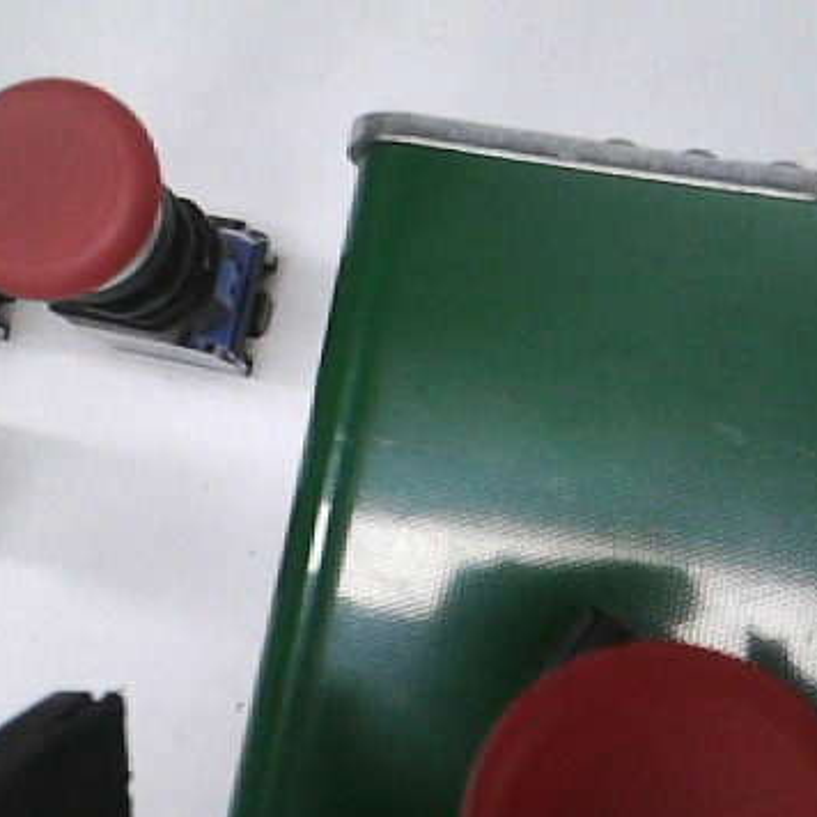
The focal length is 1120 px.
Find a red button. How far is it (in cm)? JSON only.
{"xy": [51, 173], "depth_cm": 18.9}
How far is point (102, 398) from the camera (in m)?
0.264
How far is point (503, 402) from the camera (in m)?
0.185
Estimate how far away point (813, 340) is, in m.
0.182
